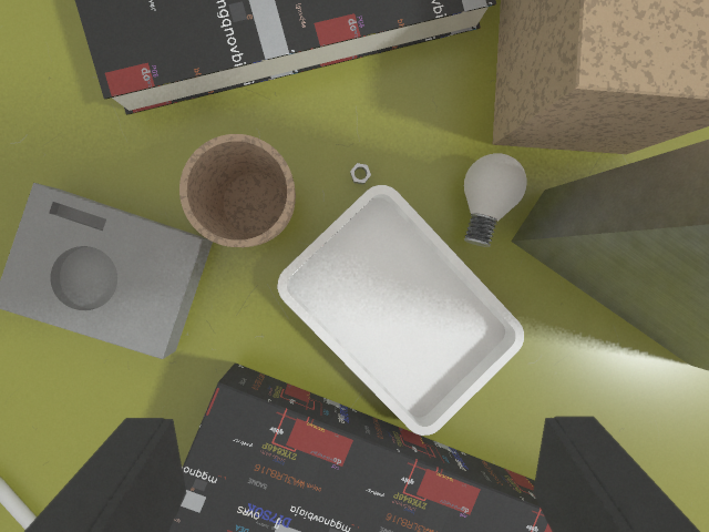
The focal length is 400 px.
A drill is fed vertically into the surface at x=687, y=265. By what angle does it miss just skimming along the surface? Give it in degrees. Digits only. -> 0
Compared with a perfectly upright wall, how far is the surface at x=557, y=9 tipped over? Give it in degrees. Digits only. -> 0
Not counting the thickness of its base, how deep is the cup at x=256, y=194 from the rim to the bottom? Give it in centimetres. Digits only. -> 4.0
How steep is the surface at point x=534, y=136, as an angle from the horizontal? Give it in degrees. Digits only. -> 90
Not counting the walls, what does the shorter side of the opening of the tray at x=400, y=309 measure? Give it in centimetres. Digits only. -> 7.0
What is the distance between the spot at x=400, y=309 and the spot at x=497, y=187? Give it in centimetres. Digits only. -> 7.9
